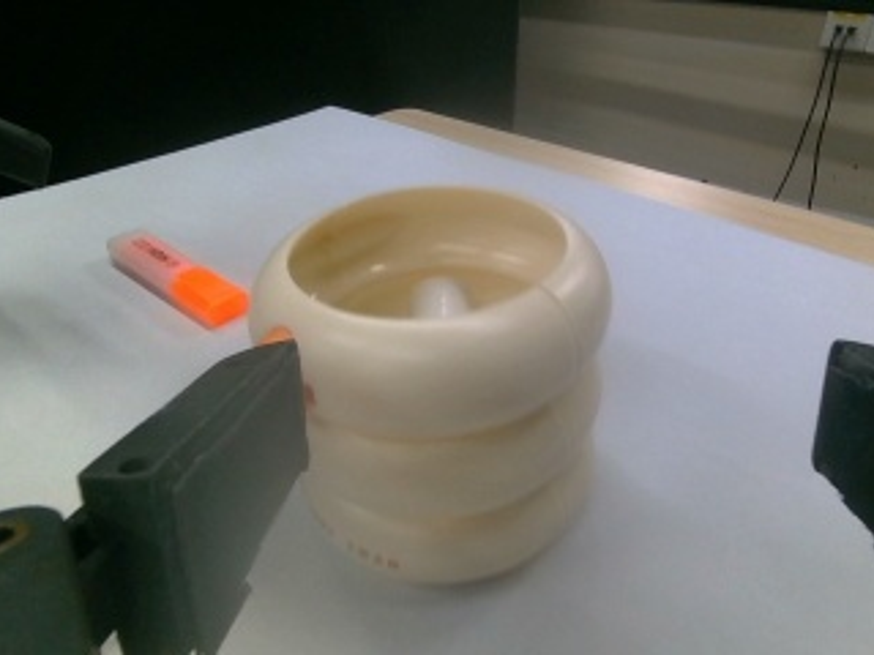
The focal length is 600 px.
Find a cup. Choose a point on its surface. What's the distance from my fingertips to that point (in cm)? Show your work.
Where the fingertips would meet: pixel (554, 361), depth ~ 11.2 cm
Cup: pixel (435, 380), depth ~ 13.6 cm
Forward = object depth - fingertip depth = 13.6 - 11.2 = 2.4 cm
Right of the fingertips ~ -2.5 cm
Down from the fingertips ~ 0.6 cm
Straight-line distance = sqrt(forward**2 + right**2 + down**2) = sqrt(2.4**2 + (-2.5)**2 + 0.6**2) = 3.5 cm
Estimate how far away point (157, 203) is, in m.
0.431
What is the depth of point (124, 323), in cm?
30.8
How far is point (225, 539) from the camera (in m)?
0.069
